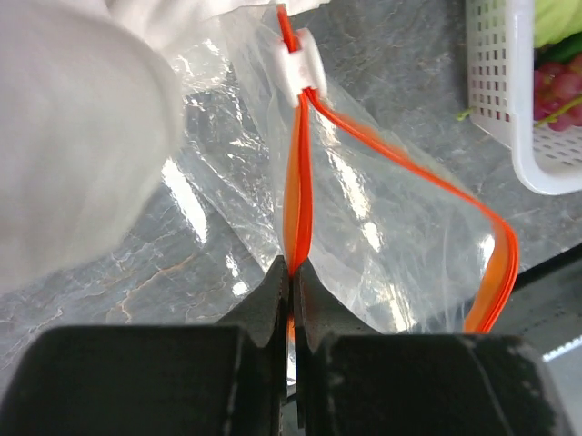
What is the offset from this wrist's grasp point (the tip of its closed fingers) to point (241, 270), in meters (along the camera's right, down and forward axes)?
(-0.048, 0.028, 0.177)

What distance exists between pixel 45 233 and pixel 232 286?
15.7 cm

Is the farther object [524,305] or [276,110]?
[524,305]

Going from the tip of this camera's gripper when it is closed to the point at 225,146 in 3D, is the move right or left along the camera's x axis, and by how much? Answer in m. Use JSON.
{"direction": "left", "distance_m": 0.056}

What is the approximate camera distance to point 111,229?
0.291 meters

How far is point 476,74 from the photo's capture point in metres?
0.278

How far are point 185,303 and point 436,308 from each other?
0.263m

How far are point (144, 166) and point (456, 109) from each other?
272 mm

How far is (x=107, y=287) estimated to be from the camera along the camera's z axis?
30.7 centimetres

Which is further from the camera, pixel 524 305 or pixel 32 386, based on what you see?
pixel 524 305

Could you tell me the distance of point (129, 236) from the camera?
297mm

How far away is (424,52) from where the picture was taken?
0.966 feet

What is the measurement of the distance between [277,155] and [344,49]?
9.9cm

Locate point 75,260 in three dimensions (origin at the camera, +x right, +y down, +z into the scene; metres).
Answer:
(-0.184, 0.034, 0.294)

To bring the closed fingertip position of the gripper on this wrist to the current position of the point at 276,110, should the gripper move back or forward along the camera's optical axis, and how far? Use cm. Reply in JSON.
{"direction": "forward", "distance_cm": 13.6}

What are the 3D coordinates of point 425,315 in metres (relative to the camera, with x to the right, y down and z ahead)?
(0.140, 0.105, 0.386)

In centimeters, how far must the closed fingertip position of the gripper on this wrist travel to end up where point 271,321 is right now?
6.7

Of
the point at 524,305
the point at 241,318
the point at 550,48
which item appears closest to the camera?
the point at 241,318

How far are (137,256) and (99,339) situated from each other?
0.295 metres

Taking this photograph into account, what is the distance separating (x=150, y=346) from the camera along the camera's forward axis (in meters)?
0.033

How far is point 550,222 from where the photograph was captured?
0.379m

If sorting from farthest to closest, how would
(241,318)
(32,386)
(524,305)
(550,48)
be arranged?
1. (524,305)
2. (550,48)
3. (241,318)
4. (32,386)

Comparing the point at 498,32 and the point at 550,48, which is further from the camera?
the point at 550,48

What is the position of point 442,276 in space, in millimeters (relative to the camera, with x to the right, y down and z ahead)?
(154, 60, 374)

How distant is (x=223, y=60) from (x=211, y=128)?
5.1 cm

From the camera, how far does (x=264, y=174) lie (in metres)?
0.302

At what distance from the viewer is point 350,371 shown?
31 mm
